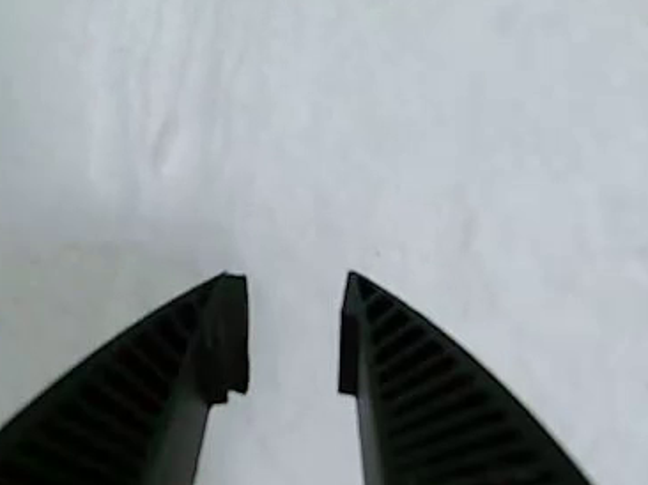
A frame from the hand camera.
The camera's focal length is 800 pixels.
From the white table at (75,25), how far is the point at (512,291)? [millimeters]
132
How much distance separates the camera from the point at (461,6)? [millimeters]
199
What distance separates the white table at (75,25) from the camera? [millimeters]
209
